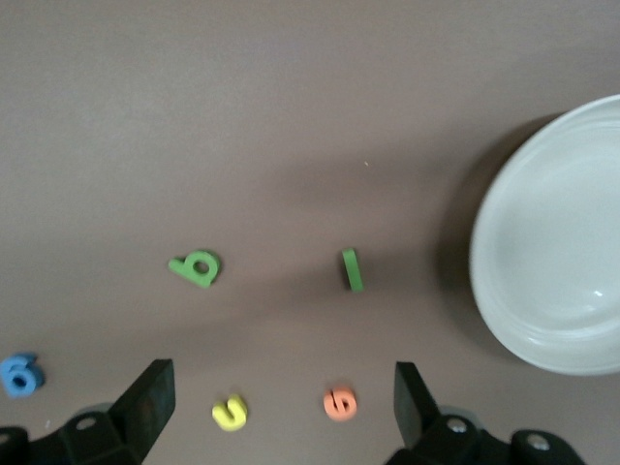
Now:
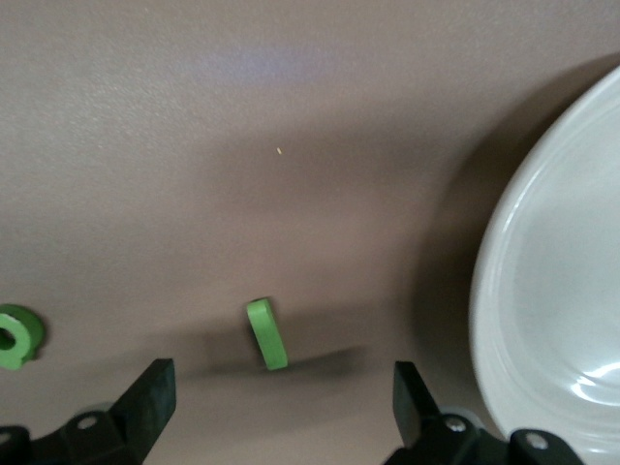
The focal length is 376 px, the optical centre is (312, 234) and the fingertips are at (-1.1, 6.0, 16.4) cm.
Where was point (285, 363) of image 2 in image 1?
[362, 289]
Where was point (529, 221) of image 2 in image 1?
[503, 208]
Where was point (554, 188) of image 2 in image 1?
[518, 188]
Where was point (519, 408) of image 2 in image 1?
[504, 322]
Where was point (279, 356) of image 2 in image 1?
[360, 283]
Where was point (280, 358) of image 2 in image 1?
[360, 285]
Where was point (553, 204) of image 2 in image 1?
[518, 197]
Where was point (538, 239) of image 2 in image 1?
[510, 218]
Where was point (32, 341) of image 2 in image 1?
[218, 269]
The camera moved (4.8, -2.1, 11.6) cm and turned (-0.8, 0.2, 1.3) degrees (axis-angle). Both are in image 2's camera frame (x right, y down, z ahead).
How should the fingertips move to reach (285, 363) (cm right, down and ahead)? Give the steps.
In image 1: (362, 289)
Lens distortion: small
With the camera's turn undone = (362, 289) rotated by (0.8, -0.2, -1.3) degrees = (362, 282)
Parallax in y = 282 - 363 = -81 px
Pixels from centre = 282 - 234 = 48 px
Depth = (focal length * move down - pixels from centre * move ahead) / parallax = (376 * (-2.1) - 48 * 11.6) / (-81) = (-789.6 - 556.8) / (-81) = -1346.4 / (-81) = 16.6 cm
Right of the camera = (x - centre x) * depth / focal length = (285 - 312) * 16.6 / 376 = -1.2 cm
Down from the camera = (y - centre y) * depth / focal length = (363 - 234) * 16.6 / 376 = 5.7 cm
From the fingertips = (right, down, depth) - fingertips = (-1.2, 5.7, 16.6) - (-1.1, 6.0, 16.4) = (-0.1, -0.3, 0.2) cm
Between the fingers? yes
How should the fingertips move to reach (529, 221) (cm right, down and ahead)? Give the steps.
In image 1: (503, 208)
Lens distortion: small
With the camera's turn undone = (503, 208) rotated by (0.8, -0.2, -1.3) degrees = (501, 198)
Parallax in x = 501 - 529 = -28 px
Pixels from centre = 501 - 312 = 189 px
Depth = (focal length * move right - pixels from centre * move ahead) / parallax = (376 * 4.8 - 189 * 11.6) / (-28) = (1804.8 - 2192.4) / (-28) = -387.6 / (-28) = 13.8 cm
Right of the camera = (x - centre x) * depth / focal length = (529 - 312) * 13.8 / 376 = 8.0 cm
Down from the camera = (y - centre y) * depth / focal length = (221 - 234) * 13.8 / 376 = -0.5 cm
From the fingertips = (right, down, depth) - fingertips = (8.0, -0.5, 13.8) - (-1.1, 6.0, 16.4) = (9.1, -6.5, -2.6) cm
Between the fingers? no
